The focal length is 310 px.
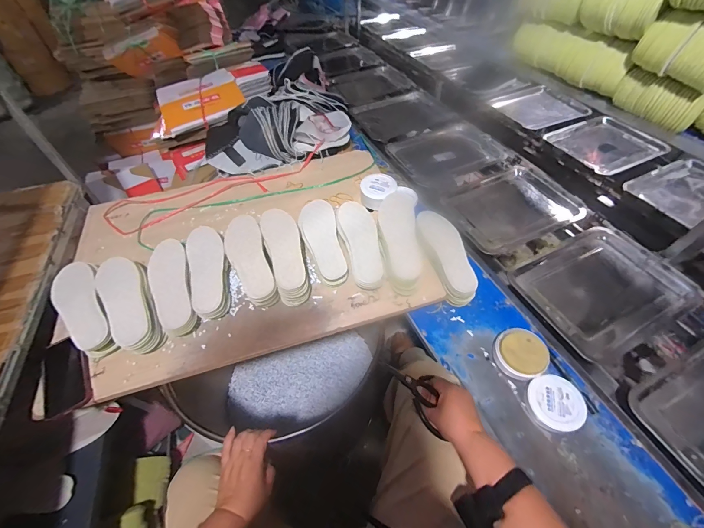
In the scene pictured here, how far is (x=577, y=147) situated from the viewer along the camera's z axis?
3.647ft

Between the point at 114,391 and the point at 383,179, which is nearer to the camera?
the point at 114,391

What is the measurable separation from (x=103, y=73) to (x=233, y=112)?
1597mm

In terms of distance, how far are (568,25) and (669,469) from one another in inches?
33.77

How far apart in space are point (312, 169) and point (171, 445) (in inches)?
40.98

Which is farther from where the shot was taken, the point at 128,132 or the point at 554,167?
the point at 128,132

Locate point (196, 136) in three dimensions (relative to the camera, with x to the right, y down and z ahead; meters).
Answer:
(-0.588, -0.480, 1.164)

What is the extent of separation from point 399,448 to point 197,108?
49.97 inches

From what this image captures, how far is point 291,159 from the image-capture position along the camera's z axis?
3.306 ft

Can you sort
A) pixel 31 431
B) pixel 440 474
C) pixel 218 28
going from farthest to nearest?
pixel 218 28 → pixel 31 431 → pixel 440 474

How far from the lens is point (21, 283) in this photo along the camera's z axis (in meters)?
0.683

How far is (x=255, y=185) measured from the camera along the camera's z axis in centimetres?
96.8

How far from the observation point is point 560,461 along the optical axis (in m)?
0.568

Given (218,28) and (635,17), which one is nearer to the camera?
(635,17)

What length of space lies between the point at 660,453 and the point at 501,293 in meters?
0.393

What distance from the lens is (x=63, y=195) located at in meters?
0.855

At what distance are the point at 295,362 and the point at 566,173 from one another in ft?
3.728

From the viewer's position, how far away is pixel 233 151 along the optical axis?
38.91 inches

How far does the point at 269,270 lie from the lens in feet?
2.281

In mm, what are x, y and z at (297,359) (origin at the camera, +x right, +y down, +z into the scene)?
(-193, 336, 1084)

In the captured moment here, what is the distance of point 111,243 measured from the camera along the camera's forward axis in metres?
0.857

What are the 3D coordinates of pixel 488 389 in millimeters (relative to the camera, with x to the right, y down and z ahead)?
(280, 259, 634)

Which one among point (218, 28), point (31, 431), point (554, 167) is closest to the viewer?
point (31, 431)
